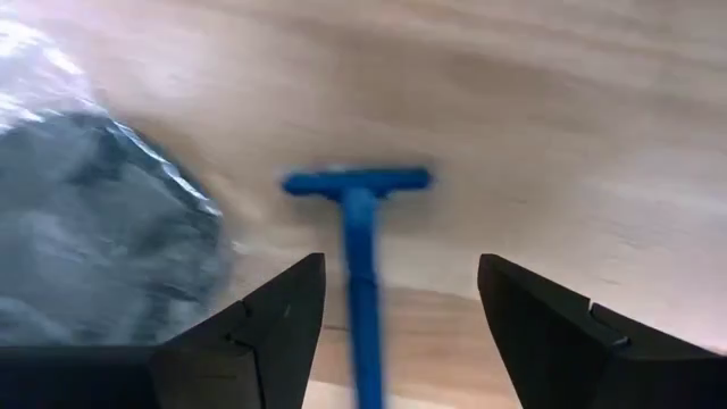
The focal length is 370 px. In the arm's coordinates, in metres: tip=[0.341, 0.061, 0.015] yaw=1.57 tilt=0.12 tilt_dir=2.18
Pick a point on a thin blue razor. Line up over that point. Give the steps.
Thin blue razor: pixel (361, 232)
Going straight down, the gripper lands at: (396, 262)
Offset right in the image ≈ -0.011 m
Offset up in the image ≈ 0.013 m
Image right, in the arm's axes = (cos(yaw), sin(yaw)) = (cos(1.57), sin(1.57)) = (0.001, 1.000)
Image up, in the arm's axes = (-sin(yaw), cos(yaw)) = (-1.000, 0.001)
Move = offset right * image right + offset up * image up = -0.011 * (0.001, 1.000) + 0.013 * (-1.000, 0.001) = (-0.013, -0.011) m
Target = tip + move = (0.341, 0.061) + (-0.013, -0.011) = (0.328, 0.050) m
Length of the move = sqrt((-0.013)^2 + (-0.011)^2) = 0.017 m
Already lined up (within 0.02 m)? 0.017 < 0.02, so yes
